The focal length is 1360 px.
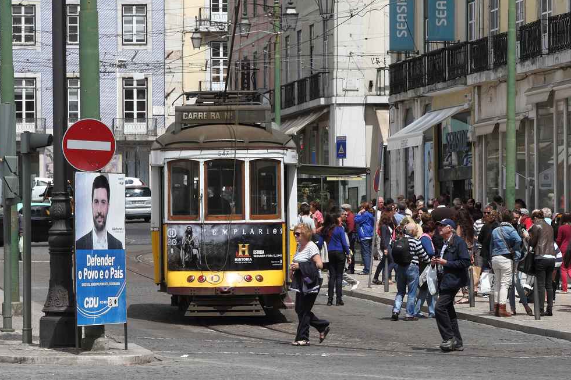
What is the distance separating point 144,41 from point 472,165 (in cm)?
3522

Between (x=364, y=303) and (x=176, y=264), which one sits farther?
(x=364, y=303)

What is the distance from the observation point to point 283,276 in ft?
67.5

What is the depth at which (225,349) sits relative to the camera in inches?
660

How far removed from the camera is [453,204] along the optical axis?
31976mm

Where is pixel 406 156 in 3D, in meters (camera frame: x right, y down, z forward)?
(4.21, -1.16, 47.57)

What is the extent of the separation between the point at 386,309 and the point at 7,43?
857cm

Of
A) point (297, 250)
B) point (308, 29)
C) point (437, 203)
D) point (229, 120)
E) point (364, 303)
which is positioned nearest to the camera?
point (297, 250)

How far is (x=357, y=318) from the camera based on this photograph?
22.1 m

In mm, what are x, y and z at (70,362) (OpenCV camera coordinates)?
(-2275, 1830, 14317)

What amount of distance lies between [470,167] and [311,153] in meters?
18.1

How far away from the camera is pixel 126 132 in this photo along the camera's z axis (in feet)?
239

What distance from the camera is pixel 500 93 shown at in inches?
1496

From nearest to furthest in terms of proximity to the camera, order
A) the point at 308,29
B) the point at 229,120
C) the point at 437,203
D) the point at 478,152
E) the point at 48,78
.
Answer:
the point at 229,120 < the point at 437,203 < the point at 478,152 < the point at 308,29 < the point at 48,78

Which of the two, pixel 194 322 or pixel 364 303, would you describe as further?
pixel 364 303

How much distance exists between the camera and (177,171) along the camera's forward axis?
20779 mm

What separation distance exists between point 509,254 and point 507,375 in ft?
26.1

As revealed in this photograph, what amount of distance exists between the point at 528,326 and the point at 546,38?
16.1 metres

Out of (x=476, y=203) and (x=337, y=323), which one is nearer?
(x=337, y=323)

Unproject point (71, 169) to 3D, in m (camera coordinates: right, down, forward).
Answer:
(-2.42, -0.23, 15.38)

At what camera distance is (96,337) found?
1502 cm

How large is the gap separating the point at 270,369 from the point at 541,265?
827 cm

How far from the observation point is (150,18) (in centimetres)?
7269
